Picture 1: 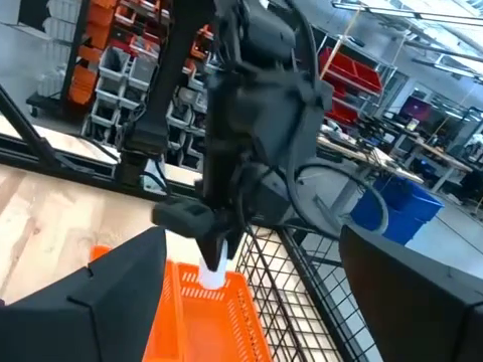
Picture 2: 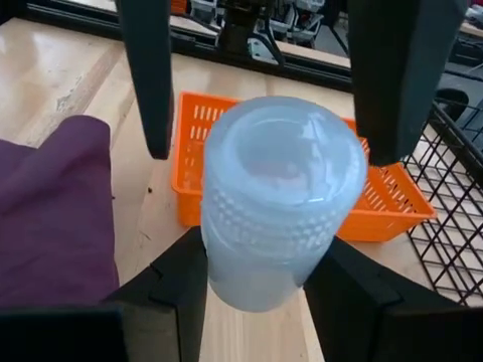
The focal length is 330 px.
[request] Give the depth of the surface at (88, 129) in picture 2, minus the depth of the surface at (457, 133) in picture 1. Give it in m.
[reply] -5.12m.
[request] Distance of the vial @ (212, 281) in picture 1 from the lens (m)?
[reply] 0.39m.
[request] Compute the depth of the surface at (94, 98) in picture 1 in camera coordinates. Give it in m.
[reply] 2.43m.
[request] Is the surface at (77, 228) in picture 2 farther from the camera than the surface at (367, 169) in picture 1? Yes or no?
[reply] No.
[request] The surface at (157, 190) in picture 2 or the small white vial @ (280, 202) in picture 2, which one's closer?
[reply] The small white vial @ (280, 202) in picture 2.
